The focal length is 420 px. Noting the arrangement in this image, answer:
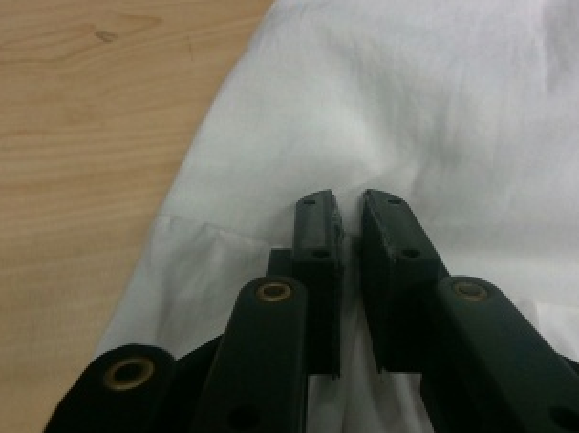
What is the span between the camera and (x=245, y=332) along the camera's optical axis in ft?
0.204

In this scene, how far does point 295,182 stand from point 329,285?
1.82 inches

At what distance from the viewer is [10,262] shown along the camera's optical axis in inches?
4.60

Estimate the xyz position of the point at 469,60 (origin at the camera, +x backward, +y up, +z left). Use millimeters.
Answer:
(-150, 59, -67)

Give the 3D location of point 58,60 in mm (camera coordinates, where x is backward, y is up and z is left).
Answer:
(-159, 59, 87)

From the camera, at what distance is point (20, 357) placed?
10.4 cm

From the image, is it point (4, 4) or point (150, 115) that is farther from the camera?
point (4, 4)

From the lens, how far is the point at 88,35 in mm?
165

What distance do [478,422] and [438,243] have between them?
0.057 m

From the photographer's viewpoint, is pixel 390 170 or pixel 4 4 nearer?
pixel 390 170

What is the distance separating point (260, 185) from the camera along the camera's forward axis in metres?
0.116

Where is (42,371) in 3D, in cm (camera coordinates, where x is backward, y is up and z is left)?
(-10.3, -3.7, 6.0)

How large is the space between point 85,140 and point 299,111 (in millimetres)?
71

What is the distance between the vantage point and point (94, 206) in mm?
125

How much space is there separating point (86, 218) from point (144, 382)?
0.080 meters

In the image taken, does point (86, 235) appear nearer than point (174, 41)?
Yes

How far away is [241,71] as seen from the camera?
144mm

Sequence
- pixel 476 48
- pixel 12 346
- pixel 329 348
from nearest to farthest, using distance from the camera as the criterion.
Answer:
pixel 329 348
pixel 12 346
pixel 476 48

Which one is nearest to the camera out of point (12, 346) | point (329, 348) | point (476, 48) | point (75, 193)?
point (329, 348)

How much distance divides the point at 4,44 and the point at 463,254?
0.183m

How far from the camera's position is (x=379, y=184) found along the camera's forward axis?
0.119 metres

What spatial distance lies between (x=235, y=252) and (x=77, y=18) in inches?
5.33

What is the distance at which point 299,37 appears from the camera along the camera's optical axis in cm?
15.2
